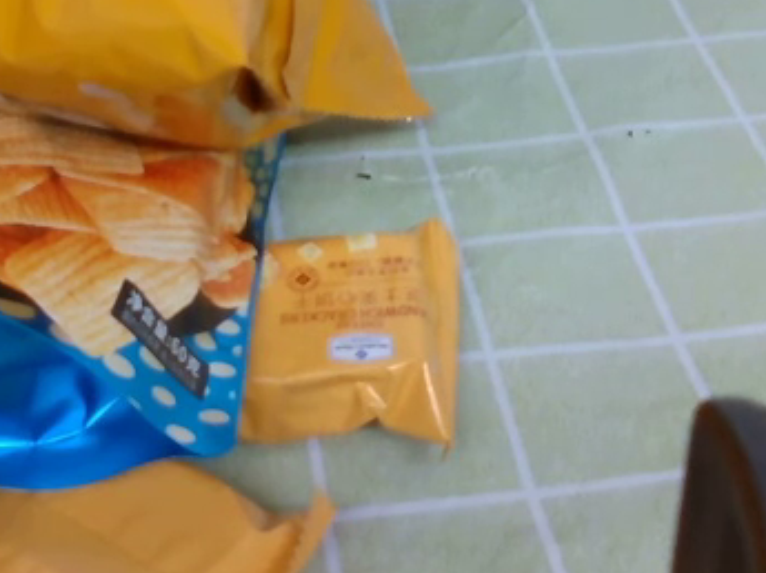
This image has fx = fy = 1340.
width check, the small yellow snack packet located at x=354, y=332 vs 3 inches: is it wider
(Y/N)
N
